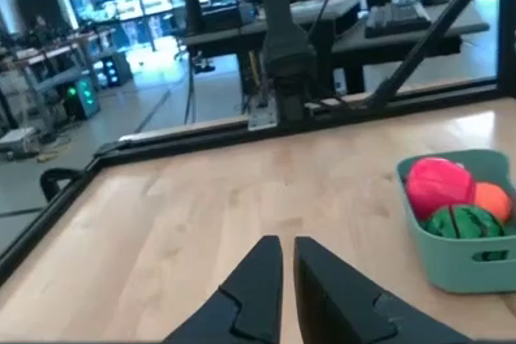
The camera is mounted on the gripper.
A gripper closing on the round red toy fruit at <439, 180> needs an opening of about 52 millimetres.
